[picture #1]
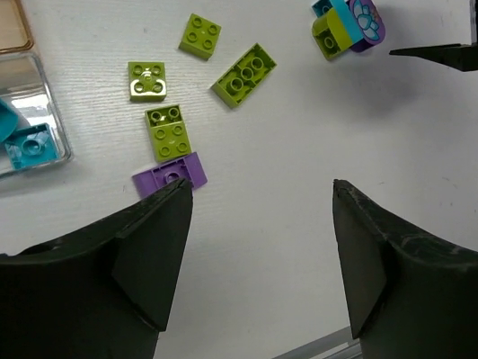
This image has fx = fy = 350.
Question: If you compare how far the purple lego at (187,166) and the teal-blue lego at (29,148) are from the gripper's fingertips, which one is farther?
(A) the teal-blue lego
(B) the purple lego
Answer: A

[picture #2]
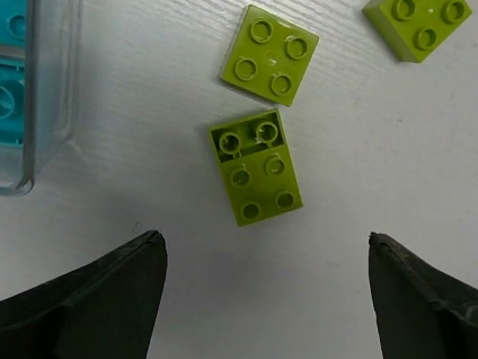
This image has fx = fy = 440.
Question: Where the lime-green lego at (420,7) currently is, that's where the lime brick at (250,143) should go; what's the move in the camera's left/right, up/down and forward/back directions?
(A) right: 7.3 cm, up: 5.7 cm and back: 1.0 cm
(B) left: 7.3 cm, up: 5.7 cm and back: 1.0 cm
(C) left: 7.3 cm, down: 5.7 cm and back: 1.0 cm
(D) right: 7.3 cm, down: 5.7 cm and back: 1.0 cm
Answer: A

